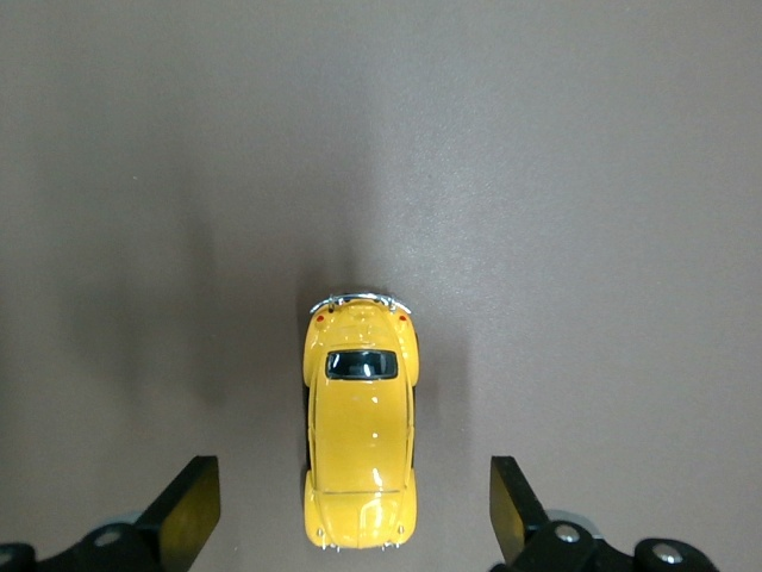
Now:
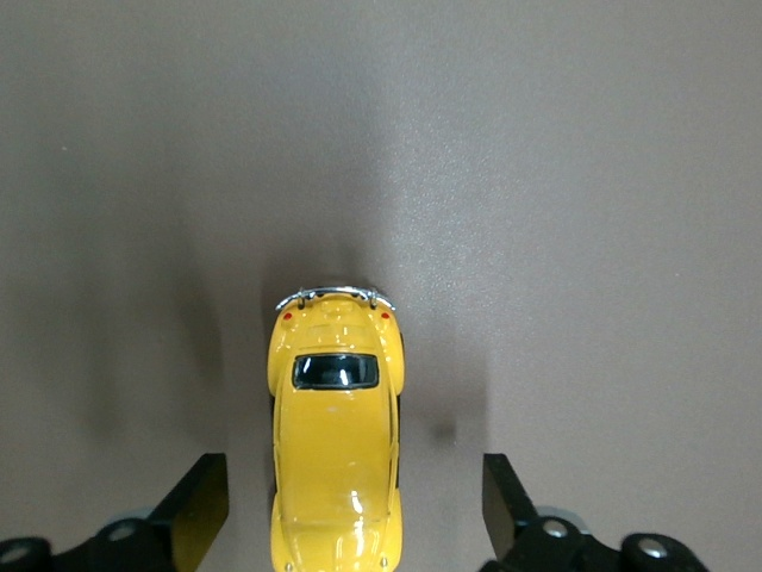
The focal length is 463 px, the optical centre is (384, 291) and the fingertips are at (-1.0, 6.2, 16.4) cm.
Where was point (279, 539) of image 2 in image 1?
[312, 508]
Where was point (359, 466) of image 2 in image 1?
[379, 446]
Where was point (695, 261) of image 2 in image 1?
[676, 270]
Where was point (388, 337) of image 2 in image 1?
[405, 337]
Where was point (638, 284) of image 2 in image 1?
[625, 290]
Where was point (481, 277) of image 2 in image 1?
[485, 284]
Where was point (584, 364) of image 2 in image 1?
[576, 361]
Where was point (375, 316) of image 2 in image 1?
[394, 318]
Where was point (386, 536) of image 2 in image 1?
[402, 508]
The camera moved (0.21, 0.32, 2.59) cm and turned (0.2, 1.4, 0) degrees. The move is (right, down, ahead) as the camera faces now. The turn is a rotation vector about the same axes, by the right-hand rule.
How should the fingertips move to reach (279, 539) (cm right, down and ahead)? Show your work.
Same point in image 1: (312, 508)
Lens distortion: small
Without the rotation = (312, 508) rotated by (-0.2, -1.4, 0) degrees = (300, 511)
Disparity in y = 511 - 539 = -28 px
Pixels from centre = 511 - 291 = 220 px
Depth = (focal length * move down - pixels from centre * move ahead) / disparity = (463 * 0.32 - 220 * 2.59) / (-28) = (148.16 - 569.8) / (-28) = -421.64 / (-28) = 15.1 cm
Right of the camera = (x - centre x) * depth / focal length = (279 - 384) * 15.1 / 463 = -3.4 cm
Down from the camera = (y - centre y) * depth / focal length = (539 - 291) * 15.1 / 463 = 8.1 cm
Offset = (right, down, depth) - fingertips = (-3.4, 8.1, 15.1) - (-1.0, 6.2, 16.4) = (-2.4, 1.9, -1.3) cm
Between the fingers? maybe
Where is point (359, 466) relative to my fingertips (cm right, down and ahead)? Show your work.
Same point in image 1: (379, 446)
Lens distortion: small
Without the rotation = (379, 446) rotated by (-0.2, -1.4, 0) degrees = (368, 448)
Disparity in y = 448 - 466 = -18 px
Pixels from centre = 448 - 291 = 157 px
Depth = (focal length * move down - pixels from centre * move ahead) / disparity = (463 * 0.32 - 157 * 2.59) / (-18) = (148.16 - 406.63) / (-18) = -258.47 / (-18) = 14.4 cm
Right of the camera = (x - centre x) * depth / focal length = (359 - 384) * 14.4 / 463 = -0.8 cm
Down from the camera = (y - centre y) * depth / focal length = (466 - 291) * 14.4 / 463 = 5.4 cm
Offset = (right, down, depth) - fingertips = (-0.8, 5.4, 14.4) - (-1.0, 6.2, 16.4) = (0.2, -0.8, -2.0) cm
Between the fingers? yes
